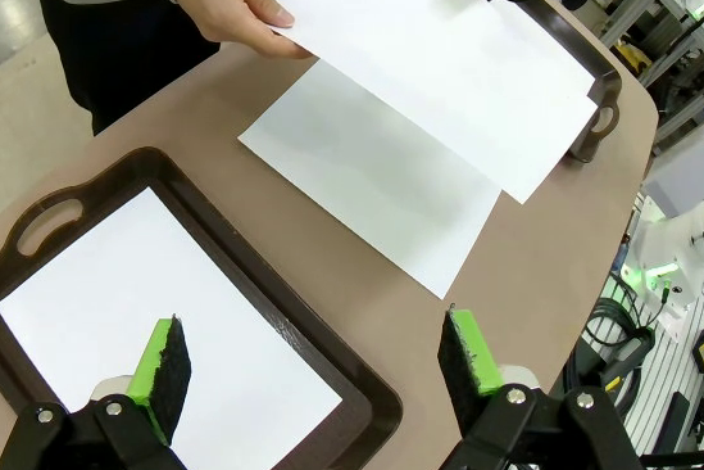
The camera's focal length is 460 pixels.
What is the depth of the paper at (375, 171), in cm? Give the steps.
Physical size ≈ 29.6 cm
Opposite edges: (279, 98), (472, 245)
Apparent size = √((472 − 279)² + (245 − 98)²) = 243 px
Depth = focal length × physical size / apparent size = 460 × 29.6 / 243 = 56.0 cm
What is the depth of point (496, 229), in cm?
55.0
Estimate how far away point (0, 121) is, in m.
1.407
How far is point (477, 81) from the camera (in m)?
0.398
